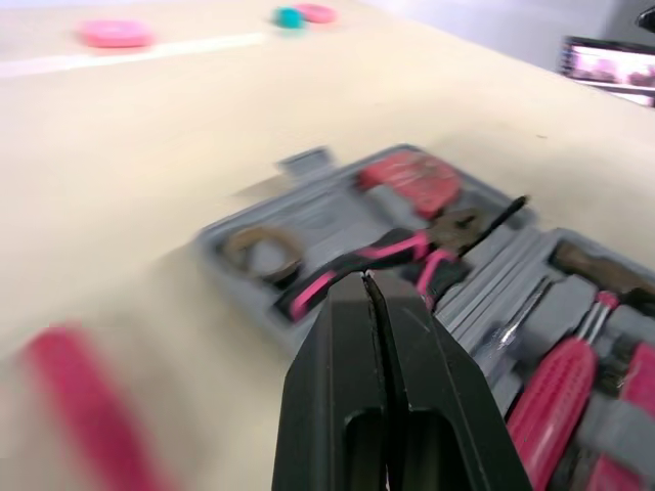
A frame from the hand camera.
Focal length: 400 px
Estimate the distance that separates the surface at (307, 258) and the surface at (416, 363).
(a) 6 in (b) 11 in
(a)
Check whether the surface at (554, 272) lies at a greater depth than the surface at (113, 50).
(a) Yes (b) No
(b)
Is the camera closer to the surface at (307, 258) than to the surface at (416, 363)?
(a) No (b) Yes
(a)
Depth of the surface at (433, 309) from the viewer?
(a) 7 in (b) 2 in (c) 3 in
(a)
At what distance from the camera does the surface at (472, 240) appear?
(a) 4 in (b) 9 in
(b)
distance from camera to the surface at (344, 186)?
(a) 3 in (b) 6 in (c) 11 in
(c)
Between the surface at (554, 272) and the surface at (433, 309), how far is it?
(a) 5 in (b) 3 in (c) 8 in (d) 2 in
(b)
